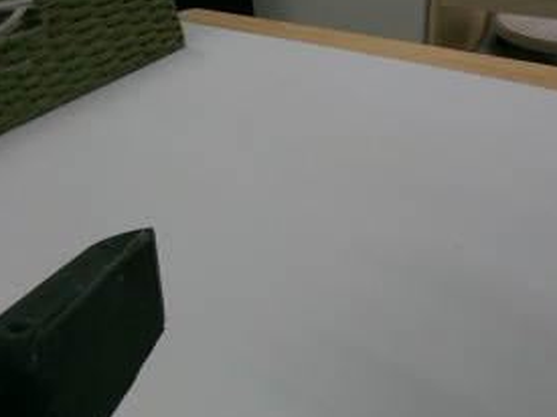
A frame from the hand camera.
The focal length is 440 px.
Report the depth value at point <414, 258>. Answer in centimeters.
~25.1 centimeters
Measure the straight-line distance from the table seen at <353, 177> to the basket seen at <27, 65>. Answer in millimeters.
~333 millimeters
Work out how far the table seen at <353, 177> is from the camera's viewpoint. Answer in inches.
~12.5 inches
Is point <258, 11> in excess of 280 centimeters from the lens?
No
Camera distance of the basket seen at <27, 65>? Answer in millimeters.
~440 millimeters
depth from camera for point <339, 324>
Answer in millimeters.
~226 millimeters
